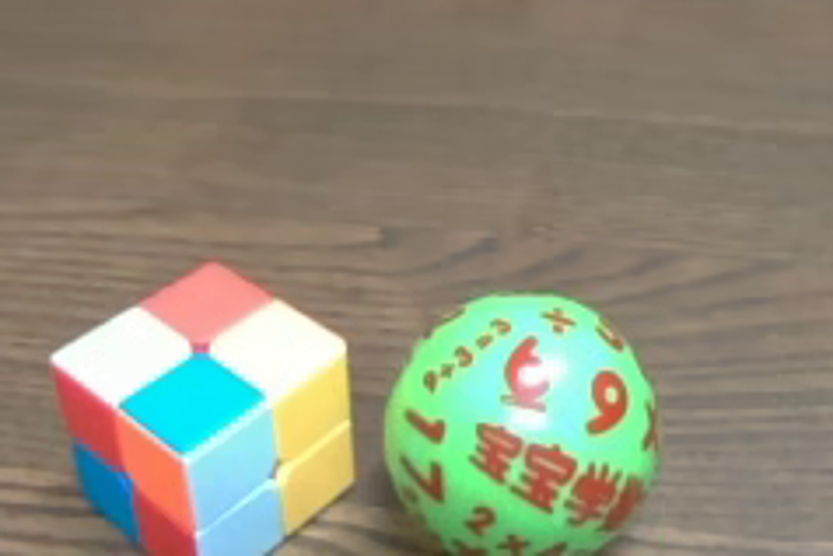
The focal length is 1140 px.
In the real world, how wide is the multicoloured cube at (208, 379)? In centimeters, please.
Around 7.0 cm across.
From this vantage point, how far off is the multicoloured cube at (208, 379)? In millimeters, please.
The depth is 261 mm.
